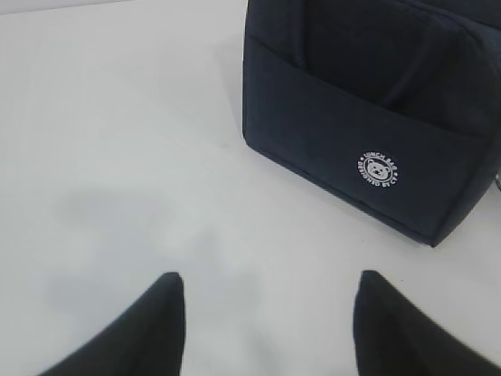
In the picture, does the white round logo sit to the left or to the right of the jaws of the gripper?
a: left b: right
b
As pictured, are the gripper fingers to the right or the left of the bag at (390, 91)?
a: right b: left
b
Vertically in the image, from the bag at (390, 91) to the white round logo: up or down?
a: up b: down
b
